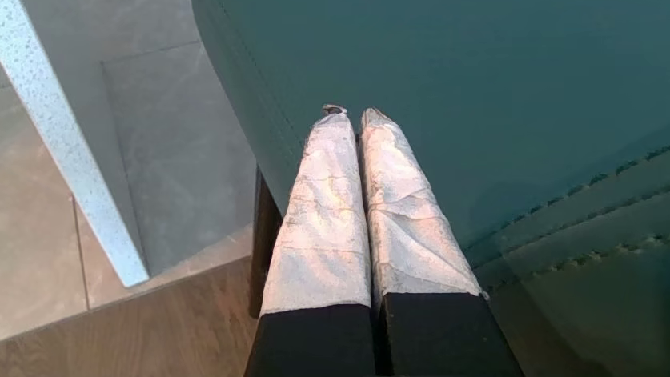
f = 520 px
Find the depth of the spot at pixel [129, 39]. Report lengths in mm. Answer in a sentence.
The estimated depth of the spot at pixel [129, 39] from the camera is 1223 millimetres.
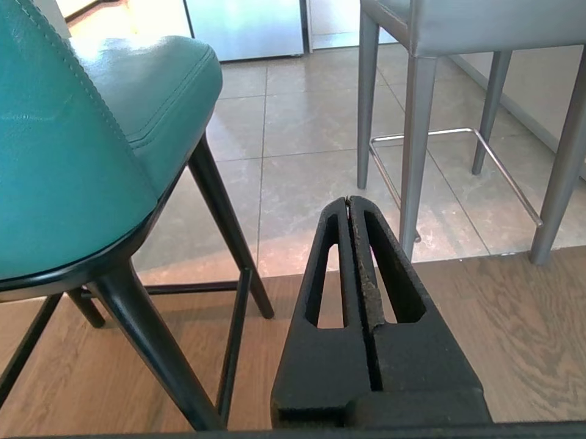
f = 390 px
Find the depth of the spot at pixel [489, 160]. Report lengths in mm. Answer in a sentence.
The estimated depth of the spot at pixel [489, 160] from the camera is 1315 millimetres.
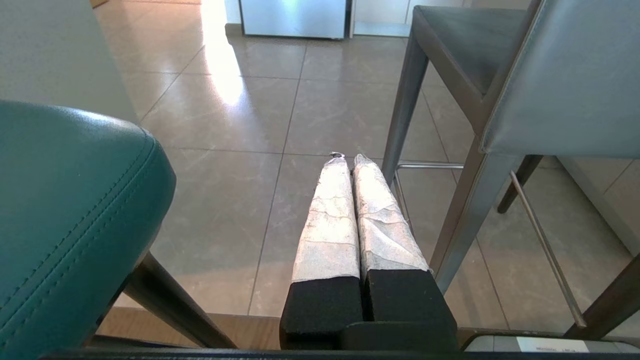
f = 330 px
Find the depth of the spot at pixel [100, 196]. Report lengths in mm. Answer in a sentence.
The estimated depth of the spot at pixel [100, 196] from the camera is 194 millimetres.
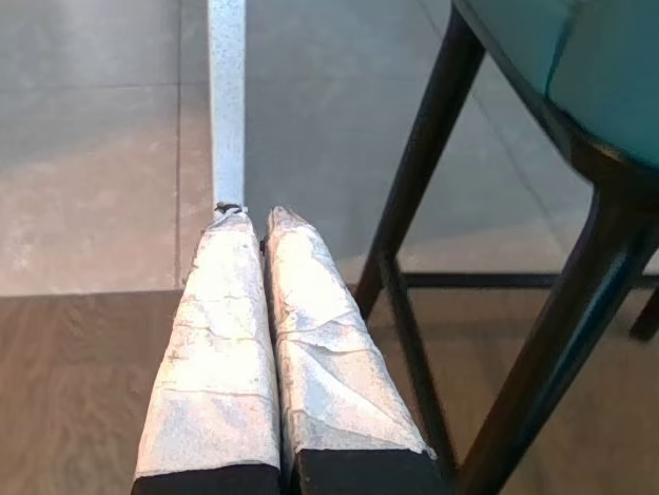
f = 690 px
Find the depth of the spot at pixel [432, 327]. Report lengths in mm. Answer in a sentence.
The estimated depth of the spot at pixel [432, 327] from the camera is 1009 millimetres.
